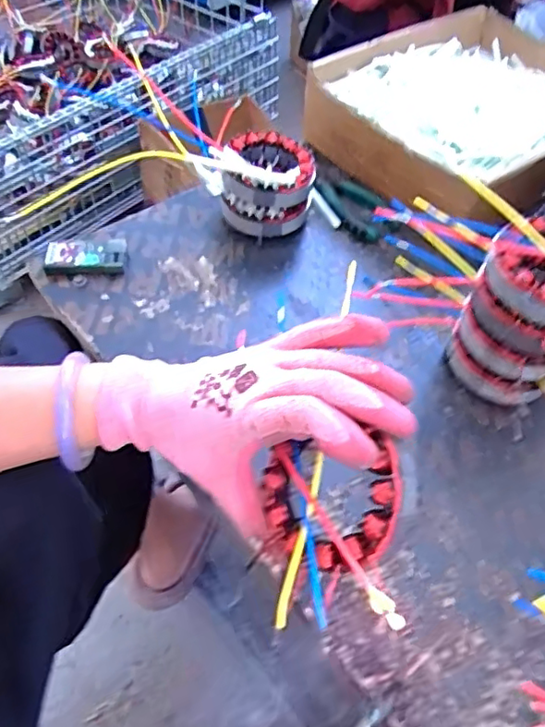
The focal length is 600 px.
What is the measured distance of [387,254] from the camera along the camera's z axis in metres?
0.565

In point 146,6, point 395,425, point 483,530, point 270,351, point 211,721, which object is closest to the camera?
point 395,425

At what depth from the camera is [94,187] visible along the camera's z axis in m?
1.141

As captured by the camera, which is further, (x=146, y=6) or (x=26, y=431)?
(x=146, y=6)

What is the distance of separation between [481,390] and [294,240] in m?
0.227

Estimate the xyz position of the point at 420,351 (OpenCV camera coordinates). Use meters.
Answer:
(0.129, -0.013, 0.505)

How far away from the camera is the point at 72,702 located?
85.9 centimetres

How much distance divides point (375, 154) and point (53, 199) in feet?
2.447

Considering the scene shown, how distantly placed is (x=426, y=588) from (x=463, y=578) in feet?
0.088

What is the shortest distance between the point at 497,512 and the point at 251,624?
0.546 metres

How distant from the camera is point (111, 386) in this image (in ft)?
1.164

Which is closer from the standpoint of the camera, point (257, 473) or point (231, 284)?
point (257, 473)

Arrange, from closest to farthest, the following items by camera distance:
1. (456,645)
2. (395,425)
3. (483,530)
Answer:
(395,425)
(456,645)
(483,530)

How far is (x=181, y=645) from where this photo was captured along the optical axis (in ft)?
2.908

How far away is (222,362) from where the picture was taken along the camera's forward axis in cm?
35.5

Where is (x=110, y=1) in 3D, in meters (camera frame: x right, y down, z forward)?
(-0.435, -0.991, 1.547)

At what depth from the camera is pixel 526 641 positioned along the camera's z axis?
38.3 cm

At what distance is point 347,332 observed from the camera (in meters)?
0.327

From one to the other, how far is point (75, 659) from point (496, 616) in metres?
0.677

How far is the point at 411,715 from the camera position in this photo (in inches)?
14.10

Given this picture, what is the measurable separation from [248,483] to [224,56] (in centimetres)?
114.9

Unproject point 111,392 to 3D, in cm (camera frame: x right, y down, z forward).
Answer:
(-8.9, 1.3, 35.1)

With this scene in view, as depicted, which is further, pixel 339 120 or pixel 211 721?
pixel 211 721
